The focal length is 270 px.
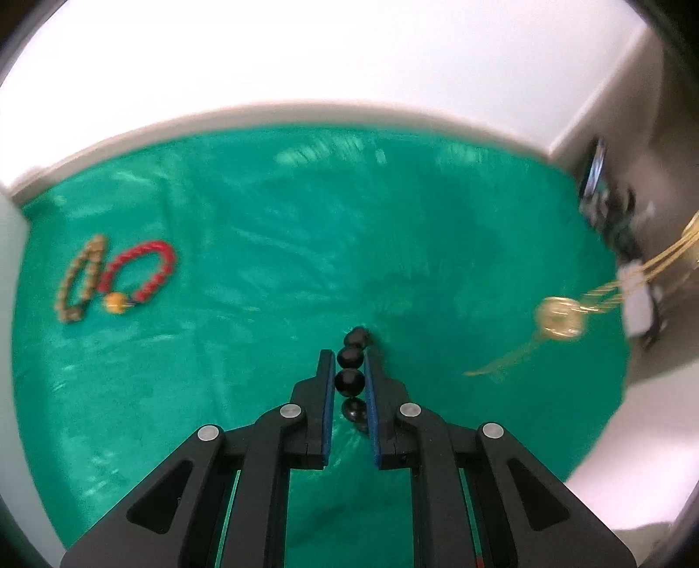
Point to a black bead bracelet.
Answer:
[350, 380]

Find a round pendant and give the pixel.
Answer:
(559, 317)

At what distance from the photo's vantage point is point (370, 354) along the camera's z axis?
113 mm

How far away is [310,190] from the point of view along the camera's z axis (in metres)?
0.226

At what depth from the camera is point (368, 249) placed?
214mm

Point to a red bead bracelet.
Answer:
(140, 271)

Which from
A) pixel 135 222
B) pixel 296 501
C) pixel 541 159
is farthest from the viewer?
pixel 541 159

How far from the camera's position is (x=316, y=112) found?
24.1 centimetres

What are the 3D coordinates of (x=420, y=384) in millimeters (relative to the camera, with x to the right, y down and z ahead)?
(52, 67, 177)

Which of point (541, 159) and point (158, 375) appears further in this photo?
point (541, 159)

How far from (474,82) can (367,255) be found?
281mm

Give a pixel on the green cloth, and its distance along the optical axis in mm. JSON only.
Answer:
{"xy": [284, 245], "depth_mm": 201}

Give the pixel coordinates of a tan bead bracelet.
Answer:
(79,280)

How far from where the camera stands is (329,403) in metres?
0.084

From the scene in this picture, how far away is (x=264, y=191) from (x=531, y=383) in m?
0.295

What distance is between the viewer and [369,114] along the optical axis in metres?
0.259

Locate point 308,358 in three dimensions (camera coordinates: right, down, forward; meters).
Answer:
(-0.025, 0.045, 0.171)

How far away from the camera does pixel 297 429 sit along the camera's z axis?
72mm

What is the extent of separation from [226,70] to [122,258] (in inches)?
7.61

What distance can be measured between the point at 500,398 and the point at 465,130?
13.25 inches

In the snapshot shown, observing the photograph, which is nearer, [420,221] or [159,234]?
[159,234]

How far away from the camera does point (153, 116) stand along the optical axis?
179 mm
